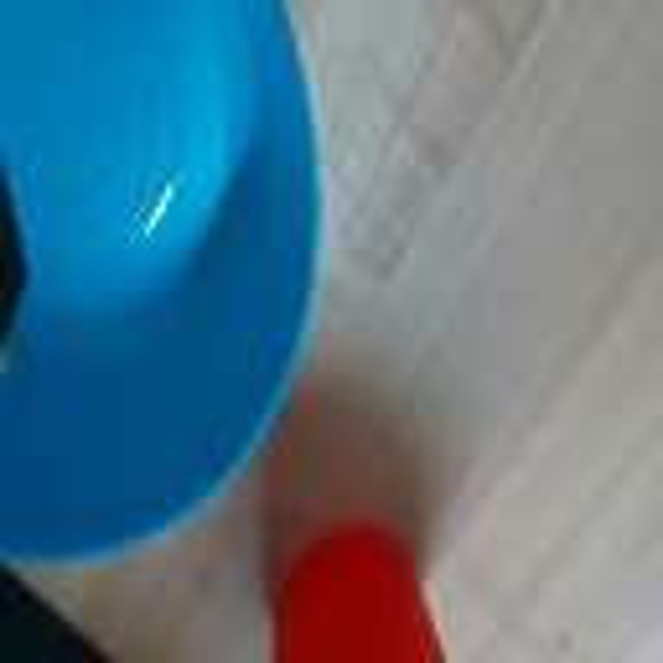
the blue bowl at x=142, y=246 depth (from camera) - 17.5 cm
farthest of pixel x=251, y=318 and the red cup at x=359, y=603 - the red cup at x=359, y=603
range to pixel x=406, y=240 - 18.6 cm
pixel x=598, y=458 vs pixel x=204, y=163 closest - pixel x=204, y=163
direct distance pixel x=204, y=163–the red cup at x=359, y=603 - 10.4 cm
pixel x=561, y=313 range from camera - 19.9 cm
